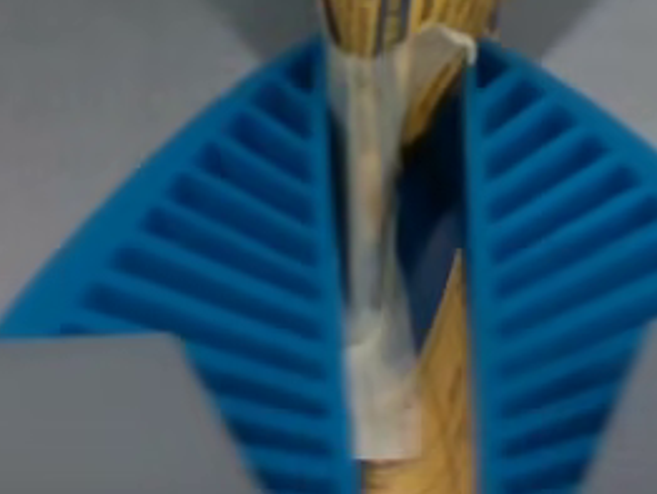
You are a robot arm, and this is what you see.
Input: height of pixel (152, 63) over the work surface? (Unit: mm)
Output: roughly 0 mm
